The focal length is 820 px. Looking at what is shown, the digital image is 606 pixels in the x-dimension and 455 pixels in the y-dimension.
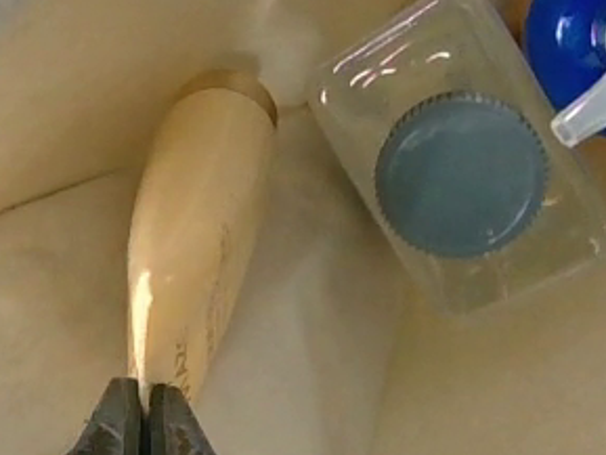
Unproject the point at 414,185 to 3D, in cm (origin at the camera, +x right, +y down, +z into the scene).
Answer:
(2.3, -0.9, 18.2)

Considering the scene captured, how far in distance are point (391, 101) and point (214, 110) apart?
0.041m

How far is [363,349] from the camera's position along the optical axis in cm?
25.6

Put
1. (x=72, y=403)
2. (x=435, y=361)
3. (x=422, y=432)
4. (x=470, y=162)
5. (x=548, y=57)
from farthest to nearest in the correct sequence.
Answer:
(x=435, y=361) → (x=422, y=432) → (x=548, y=57) → (x=470, y=162) → (x=72, y=403)

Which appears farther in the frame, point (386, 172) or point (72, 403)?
point (386, 172)

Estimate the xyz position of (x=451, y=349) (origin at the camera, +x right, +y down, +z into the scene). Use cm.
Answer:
(4.5, 3.8, 26.5)

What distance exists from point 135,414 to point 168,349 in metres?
0.023

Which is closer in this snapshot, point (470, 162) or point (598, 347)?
point (470, 162)

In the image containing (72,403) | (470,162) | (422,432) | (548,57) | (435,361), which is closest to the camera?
(72,403)

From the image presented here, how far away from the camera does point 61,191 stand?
7.68 inches

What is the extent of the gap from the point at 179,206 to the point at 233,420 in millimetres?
58

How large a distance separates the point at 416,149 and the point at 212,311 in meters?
0.055

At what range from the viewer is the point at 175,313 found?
144mm

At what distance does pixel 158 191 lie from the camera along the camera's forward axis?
167 mm

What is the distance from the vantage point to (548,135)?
18.8cm

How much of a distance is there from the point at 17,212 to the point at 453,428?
0.131 metres

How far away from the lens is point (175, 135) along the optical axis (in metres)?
0.189

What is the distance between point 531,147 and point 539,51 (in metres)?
0.048

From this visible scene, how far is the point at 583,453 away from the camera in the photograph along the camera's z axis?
0.202 metres

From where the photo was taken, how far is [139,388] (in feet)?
0.419

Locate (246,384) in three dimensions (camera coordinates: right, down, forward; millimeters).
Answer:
(-14, 38, 200)

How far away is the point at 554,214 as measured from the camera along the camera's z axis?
19.5 centimetres

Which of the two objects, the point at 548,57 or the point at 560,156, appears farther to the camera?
the point at 548,57
